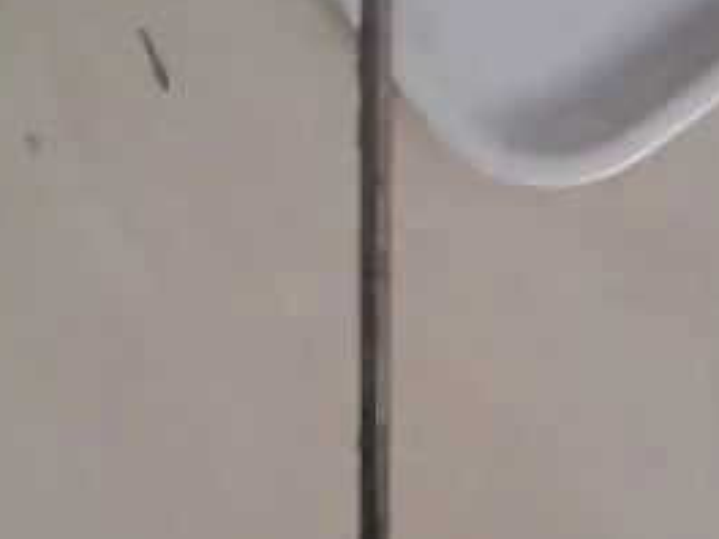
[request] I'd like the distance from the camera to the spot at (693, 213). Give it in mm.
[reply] From the lens, the spot at (693, 213) is about 279 millimeters away.
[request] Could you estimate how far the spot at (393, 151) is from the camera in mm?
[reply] The camera sees the spot at (393, 151) at a depth of 286 millimeters.
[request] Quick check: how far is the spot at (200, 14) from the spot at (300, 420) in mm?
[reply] The estimated distance from the spot at (300, 420) to the spot at (200, 14) is 90 millimeters.
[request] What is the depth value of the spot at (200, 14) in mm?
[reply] The spot at (200, 14) has a depth from the camera of 291 millimeters.
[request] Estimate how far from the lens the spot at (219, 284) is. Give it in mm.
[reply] The camera is separated from the spot at (219, 284) by 291 millimeters.
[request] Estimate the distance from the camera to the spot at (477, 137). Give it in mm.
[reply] The distance from the camera to the spot at (477, 137) is 279 millimeters.
